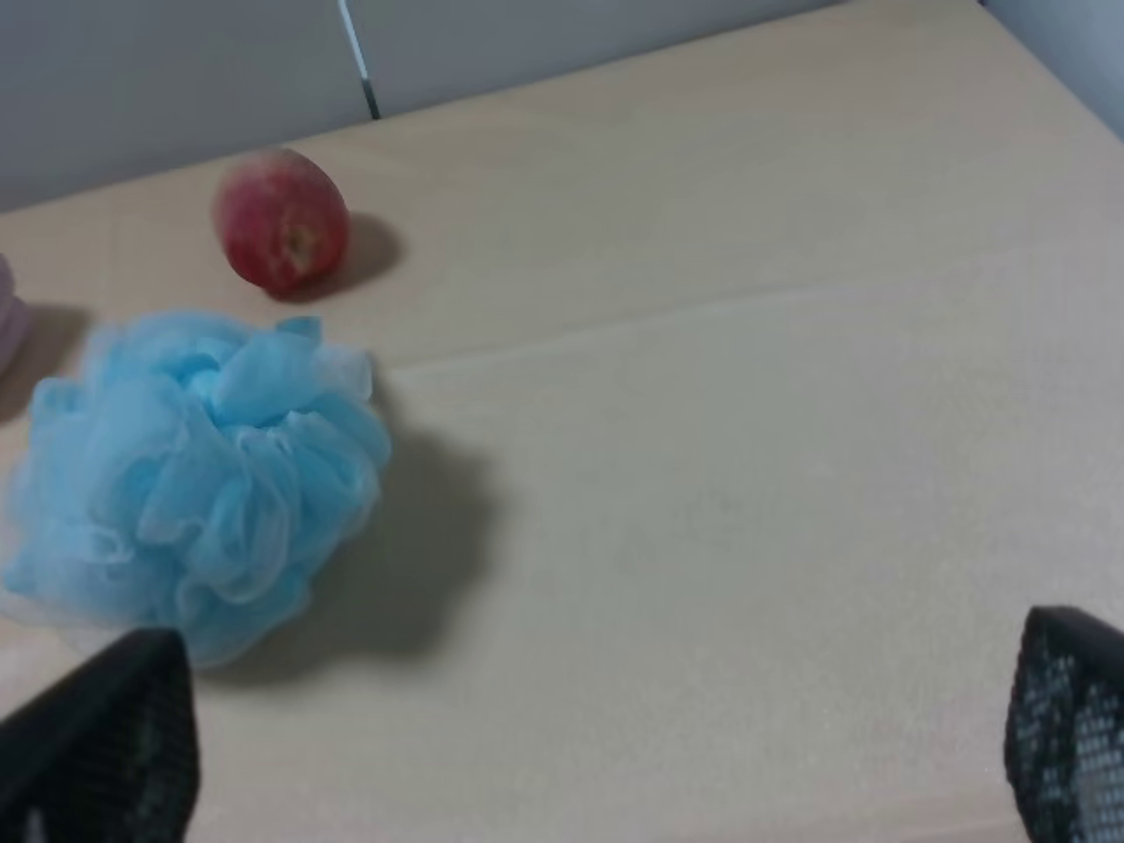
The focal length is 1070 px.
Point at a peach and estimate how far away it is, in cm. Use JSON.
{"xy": [278, 211], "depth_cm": 53.5}
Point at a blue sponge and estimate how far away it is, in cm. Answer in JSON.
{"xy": [194, 478], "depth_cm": 36.2}
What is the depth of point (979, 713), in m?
0.378
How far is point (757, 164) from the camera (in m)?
0.599
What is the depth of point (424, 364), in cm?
52.9
